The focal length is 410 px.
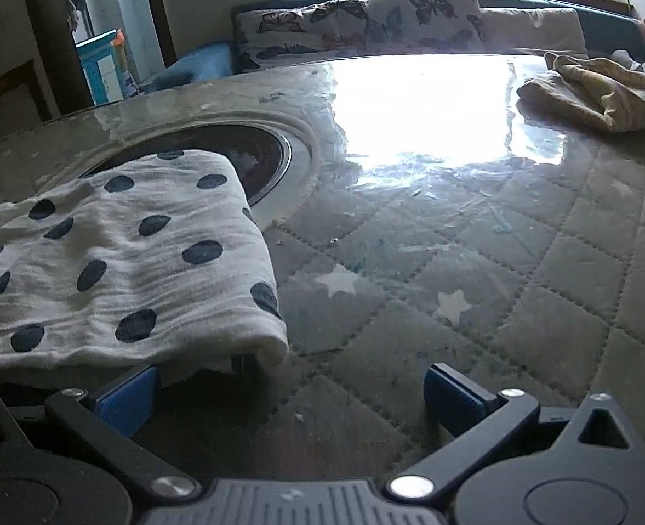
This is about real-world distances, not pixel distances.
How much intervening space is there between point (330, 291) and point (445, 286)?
0.199 feet

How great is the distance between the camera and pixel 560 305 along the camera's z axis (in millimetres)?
187

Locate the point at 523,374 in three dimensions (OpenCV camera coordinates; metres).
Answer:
(0.090, 0.049, 0.162)

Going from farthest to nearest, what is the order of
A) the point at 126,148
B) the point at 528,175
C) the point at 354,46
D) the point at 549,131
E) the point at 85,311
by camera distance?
the point at 354,46 → the point at 126,148 → the point at 549,131 → the point at 528,175 → the point at 85,311

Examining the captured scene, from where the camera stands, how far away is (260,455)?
0.486 feet

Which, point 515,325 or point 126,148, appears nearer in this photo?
point 515,325

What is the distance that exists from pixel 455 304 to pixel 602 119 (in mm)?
322

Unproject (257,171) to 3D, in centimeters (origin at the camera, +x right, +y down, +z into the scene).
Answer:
(-5.5, -7.7, 33.8)

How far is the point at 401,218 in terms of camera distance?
0.843ft

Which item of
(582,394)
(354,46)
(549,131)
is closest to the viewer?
(582,394)

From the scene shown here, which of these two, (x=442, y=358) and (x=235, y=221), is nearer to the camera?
(x=442, y=358)

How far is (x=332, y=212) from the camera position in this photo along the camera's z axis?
0.270 m

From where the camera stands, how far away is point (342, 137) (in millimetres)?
365

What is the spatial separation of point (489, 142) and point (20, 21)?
9.154 ft

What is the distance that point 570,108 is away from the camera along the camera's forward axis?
366mm

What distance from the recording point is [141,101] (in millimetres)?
596

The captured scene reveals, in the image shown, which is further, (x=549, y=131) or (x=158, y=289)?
(x=549, y=131)

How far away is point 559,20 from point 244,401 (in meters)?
2.285

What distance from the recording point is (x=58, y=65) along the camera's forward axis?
194.4 cm

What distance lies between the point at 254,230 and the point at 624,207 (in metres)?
0.272

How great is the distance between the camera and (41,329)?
0.549 ft

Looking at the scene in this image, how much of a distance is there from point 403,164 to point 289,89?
27.0 cm

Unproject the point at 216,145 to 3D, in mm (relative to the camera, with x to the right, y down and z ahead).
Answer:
(-106, -119, 394)
